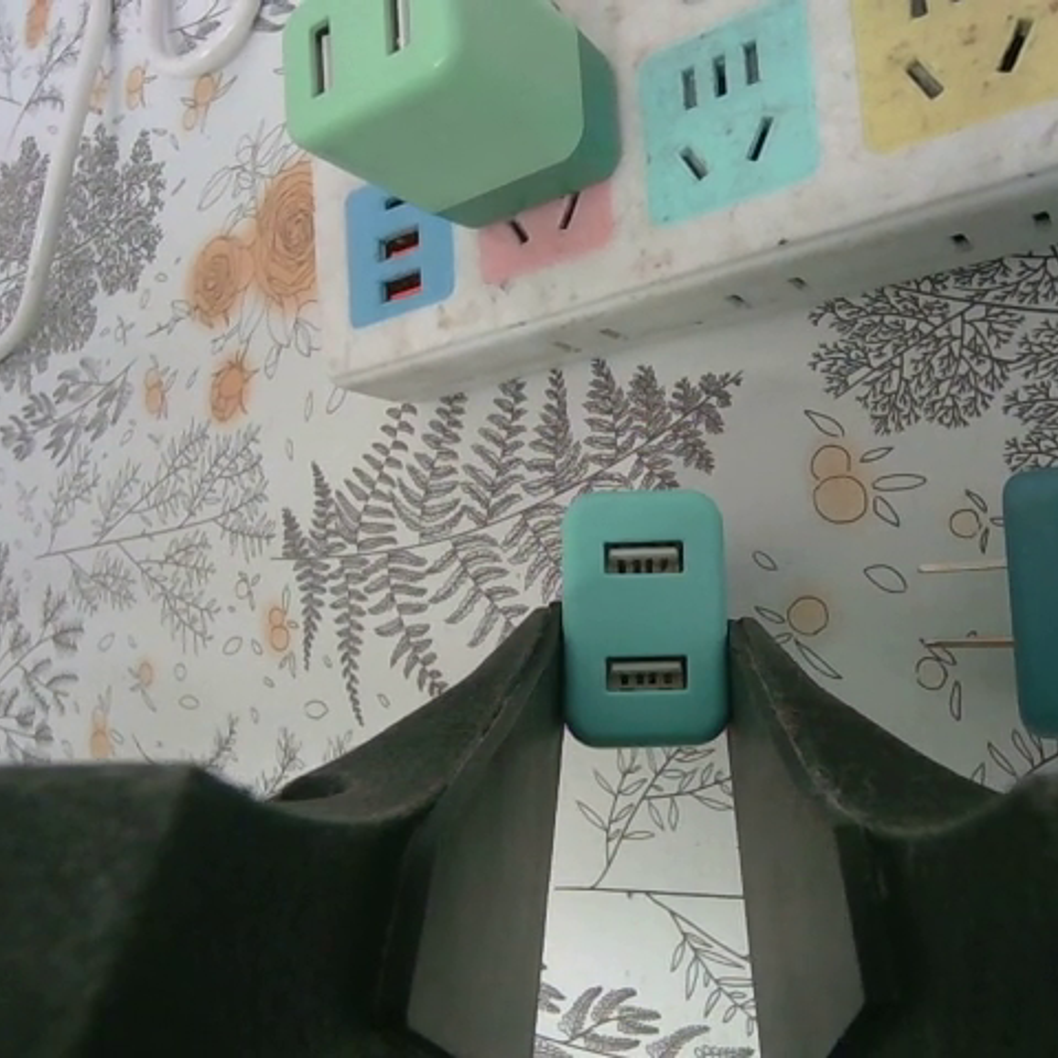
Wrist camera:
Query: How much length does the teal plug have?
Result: 4.0cm.
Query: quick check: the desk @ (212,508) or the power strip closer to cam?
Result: The power strip.
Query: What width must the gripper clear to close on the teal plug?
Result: 2.5cm.
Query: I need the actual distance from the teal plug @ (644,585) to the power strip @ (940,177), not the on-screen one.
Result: 7.8cm.
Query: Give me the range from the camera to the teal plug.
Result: 13.5cm.
